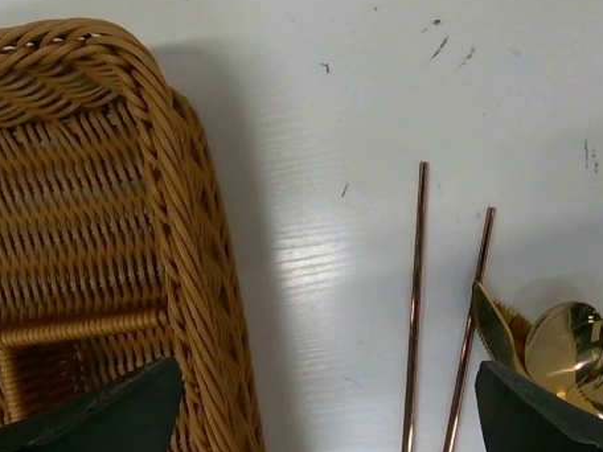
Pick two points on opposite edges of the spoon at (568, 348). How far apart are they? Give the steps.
Actual size ~ 3.4 cm
Edge pixels: (539, 320), (591, 370)
Size in the image = sqrt((591 - 539)**2 + (370 - 320)**2) = 72 px
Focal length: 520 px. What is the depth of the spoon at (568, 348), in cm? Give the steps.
Depth = focal length * actual size / size in the image = 520 * 3.4 / 72 = 24.6 cm
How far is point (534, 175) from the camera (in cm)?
24.6
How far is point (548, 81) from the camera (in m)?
0.240
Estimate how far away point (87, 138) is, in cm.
26.7
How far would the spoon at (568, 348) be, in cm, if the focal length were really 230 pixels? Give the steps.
Depth = focal length * actual size / size in the image = 230 * 3.4 / 72 = 10.9 cm
